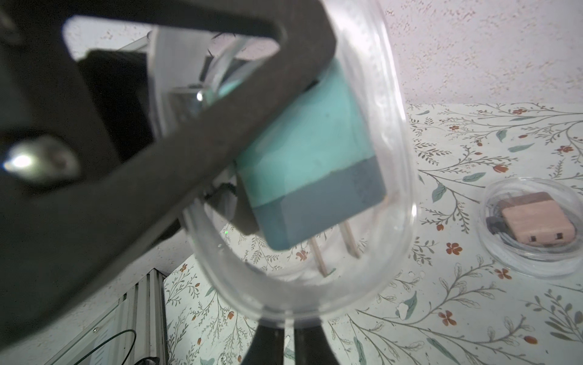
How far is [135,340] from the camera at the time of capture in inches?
14.69

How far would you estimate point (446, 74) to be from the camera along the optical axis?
46.1 centimetres

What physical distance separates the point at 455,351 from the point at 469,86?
0.485 m

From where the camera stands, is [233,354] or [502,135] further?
[502,135]

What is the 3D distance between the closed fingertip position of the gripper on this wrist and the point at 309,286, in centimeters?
2.6

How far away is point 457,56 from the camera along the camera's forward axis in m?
0.427

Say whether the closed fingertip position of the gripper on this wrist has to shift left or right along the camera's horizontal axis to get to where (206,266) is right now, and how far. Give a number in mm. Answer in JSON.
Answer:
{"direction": "left", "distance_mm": 24}

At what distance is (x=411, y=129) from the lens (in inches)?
18.09

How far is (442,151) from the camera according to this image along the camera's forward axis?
37.4cm

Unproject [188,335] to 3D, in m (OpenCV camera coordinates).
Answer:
(-0.163, 0.238, 0.332)

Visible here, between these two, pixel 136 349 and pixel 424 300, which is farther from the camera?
pixel 136 349

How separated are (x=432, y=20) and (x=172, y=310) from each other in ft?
2.455

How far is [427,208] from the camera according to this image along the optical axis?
30.8cm

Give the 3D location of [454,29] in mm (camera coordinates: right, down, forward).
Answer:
(331, -279, 406)

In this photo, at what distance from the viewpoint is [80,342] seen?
438mm

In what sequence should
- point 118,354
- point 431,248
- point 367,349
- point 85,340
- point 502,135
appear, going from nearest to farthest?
point 367,349 → point 431,248 → point 502,135 → point 118,354 → point 85,340

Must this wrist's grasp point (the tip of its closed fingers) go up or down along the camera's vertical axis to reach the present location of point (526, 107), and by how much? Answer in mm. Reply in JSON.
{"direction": "up", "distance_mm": 168}

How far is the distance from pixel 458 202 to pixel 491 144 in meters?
0.134

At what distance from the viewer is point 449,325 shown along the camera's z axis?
0.208m

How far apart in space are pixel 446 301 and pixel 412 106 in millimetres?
445

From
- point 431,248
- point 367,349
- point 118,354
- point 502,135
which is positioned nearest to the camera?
point 367,349

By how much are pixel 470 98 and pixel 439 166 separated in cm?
23.0

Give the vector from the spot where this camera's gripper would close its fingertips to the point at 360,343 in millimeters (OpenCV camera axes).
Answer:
(80, 121, 134)

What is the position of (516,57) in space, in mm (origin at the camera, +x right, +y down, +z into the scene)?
(413, -205, 368)

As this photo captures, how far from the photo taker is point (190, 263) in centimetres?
45.9

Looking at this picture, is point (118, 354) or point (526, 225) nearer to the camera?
point (526, 225)

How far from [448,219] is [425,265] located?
0.248ft
